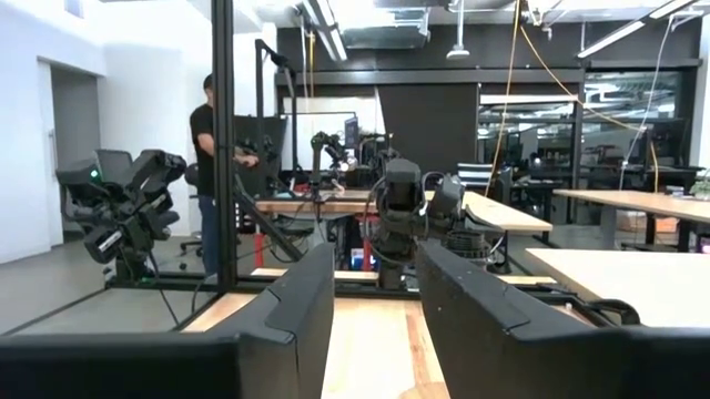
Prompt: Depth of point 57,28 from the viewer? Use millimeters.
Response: Depth: 3933 millimeters.

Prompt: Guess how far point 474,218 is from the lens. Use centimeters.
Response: Roughly 63.1 centimeters.

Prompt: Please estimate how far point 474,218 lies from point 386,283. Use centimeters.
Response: About 23.9 centimeters.

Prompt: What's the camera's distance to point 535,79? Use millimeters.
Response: Close to 4517 millimeters.

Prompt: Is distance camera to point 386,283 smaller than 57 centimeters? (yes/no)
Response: no

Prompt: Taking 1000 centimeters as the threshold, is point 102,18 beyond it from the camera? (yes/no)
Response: no

